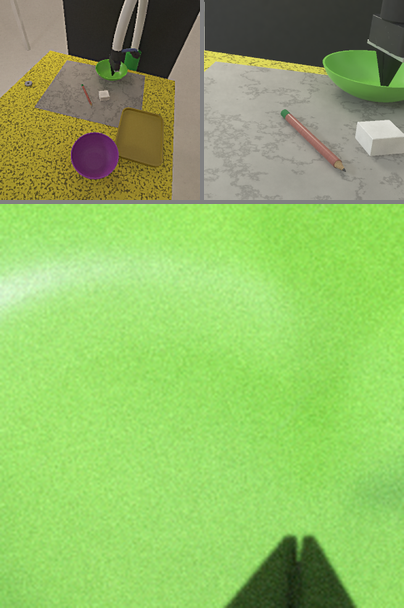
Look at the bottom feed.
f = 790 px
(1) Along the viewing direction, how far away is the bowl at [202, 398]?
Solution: Along the camera's viewing axis, the bowl at [202, 398] is 13.8 cm out.
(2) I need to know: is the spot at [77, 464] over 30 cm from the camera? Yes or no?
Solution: no
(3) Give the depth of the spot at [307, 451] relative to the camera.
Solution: The distance between the lens and the spot at [307, 451] is 14.0 cm.
